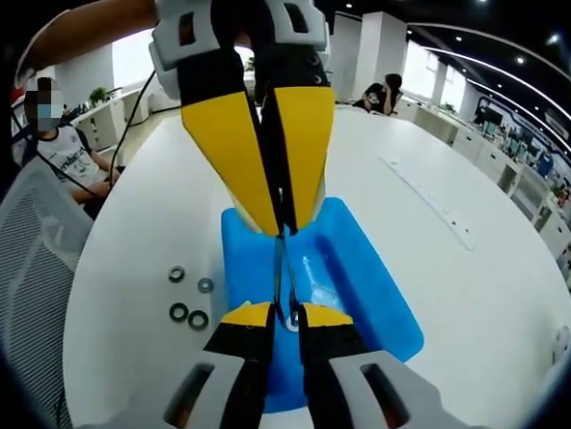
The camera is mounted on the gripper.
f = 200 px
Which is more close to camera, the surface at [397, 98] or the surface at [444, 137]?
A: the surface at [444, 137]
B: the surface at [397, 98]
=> B
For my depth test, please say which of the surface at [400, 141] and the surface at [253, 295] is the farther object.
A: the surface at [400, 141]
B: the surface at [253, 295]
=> A
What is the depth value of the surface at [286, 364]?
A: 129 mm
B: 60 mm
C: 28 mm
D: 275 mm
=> A
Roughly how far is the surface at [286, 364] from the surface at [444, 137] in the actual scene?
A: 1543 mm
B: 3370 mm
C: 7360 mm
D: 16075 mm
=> B
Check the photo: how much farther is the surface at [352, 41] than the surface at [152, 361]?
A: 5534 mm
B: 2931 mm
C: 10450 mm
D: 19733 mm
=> B
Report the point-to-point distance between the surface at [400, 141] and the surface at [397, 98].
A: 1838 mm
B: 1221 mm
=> A
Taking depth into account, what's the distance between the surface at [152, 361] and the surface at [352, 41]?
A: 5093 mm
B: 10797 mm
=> A
